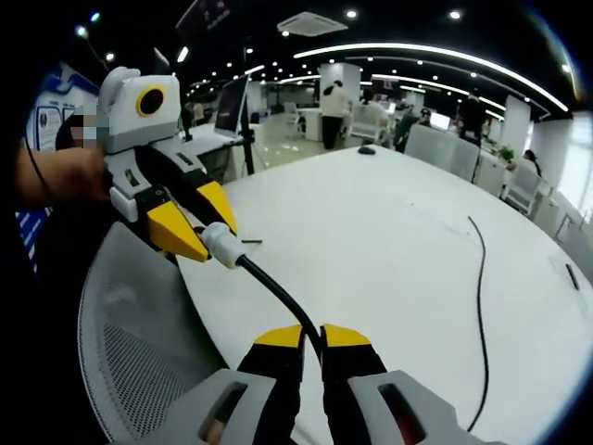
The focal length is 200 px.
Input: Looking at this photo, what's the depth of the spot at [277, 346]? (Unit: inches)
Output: The spot at [277, 346] is at a depth of 3.0 inches.
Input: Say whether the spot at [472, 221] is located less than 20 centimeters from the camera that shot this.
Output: nope
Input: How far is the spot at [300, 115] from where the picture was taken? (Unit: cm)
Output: In camera coordinates, the spot at [300, 115] has a depth of 413.6 centimeters.
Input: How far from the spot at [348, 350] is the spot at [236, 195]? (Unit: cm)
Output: Measured point to point, the spot at [236, 195] and the spot at [348, 350] are 57.2 centimeters apart.
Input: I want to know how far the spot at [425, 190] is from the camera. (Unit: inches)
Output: The estimated depth of the spot at [425, 190] from the camera is 24.4 inches.
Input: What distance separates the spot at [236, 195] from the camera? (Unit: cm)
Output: From the viewpoint of this photo, the spot at [236, 195] is 57.2 centimeters away.
